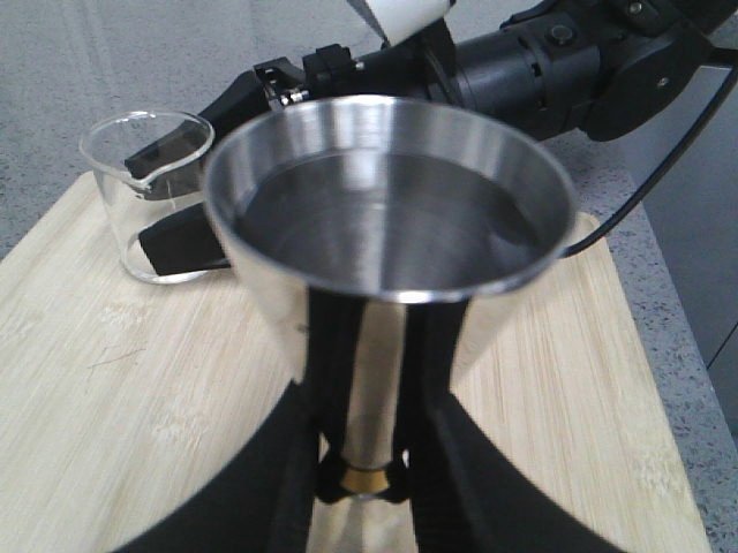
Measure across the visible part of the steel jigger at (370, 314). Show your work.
Actual size ≈ 7.3 cm
Endpoints: (370, 96), (370, 498)
Size in the image = 498 − 96 = 402 px
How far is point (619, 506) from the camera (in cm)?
17.8
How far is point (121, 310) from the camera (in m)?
0.234
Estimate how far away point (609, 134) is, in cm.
28.5
